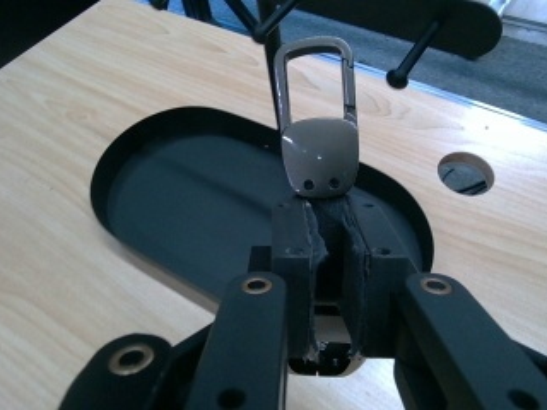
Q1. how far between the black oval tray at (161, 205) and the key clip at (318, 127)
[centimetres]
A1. That's roughly 25.9 cm.

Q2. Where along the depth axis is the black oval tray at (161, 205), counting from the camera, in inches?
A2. It's about 13.5 in away.

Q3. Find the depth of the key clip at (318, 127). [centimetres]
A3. Around 11.3 cm.

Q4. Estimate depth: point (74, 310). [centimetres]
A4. I'd say 30.1 cm.

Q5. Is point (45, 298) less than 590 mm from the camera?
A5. yes

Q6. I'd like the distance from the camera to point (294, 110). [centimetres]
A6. I'd say 39.5 cm.

